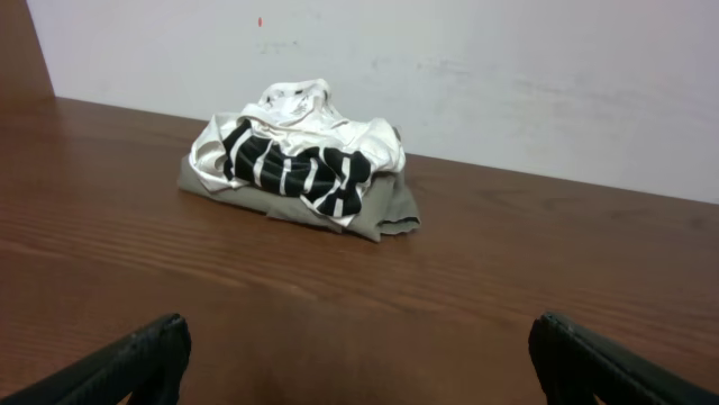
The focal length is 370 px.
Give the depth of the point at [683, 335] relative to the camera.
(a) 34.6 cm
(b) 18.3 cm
a
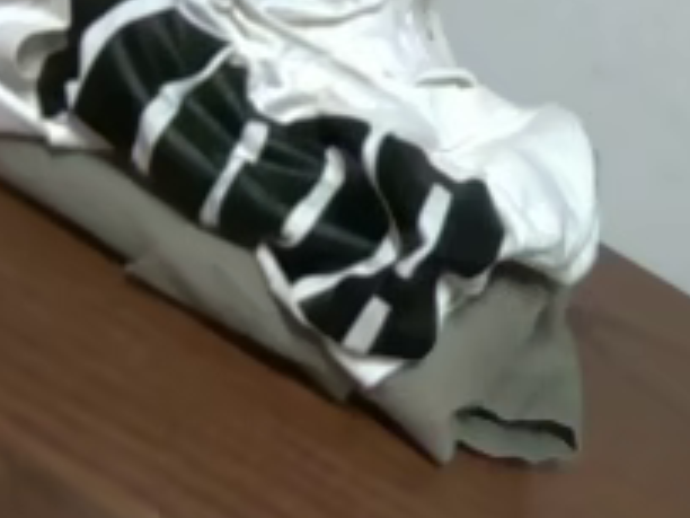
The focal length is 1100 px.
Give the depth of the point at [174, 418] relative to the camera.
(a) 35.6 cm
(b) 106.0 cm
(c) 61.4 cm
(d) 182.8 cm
a
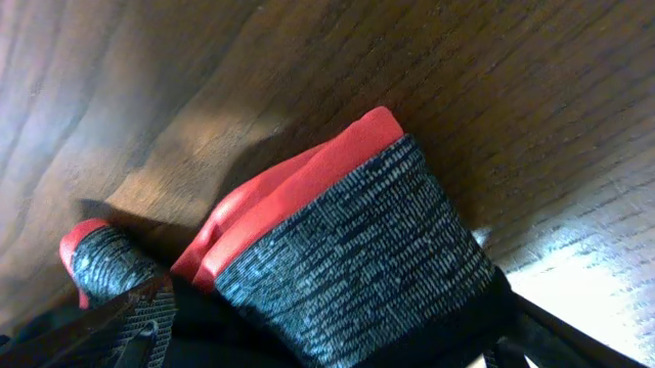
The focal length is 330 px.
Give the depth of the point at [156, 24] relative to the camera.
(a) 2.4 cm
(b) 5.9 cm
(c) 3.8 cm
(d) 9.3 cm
d
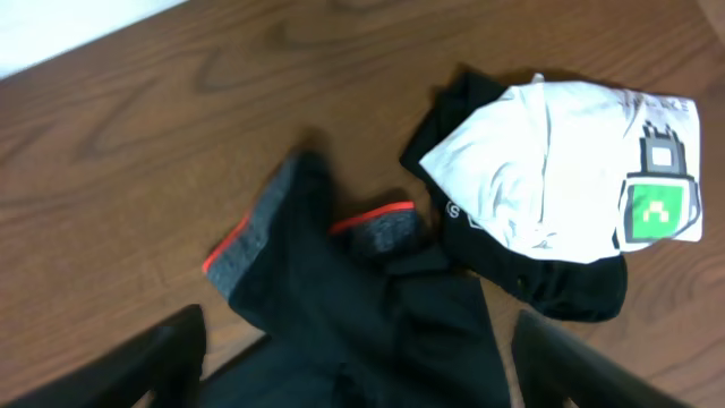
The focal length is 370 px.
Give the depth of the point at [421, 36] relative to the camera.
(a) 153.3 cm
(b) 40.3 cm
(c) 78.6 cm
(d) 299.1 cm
b
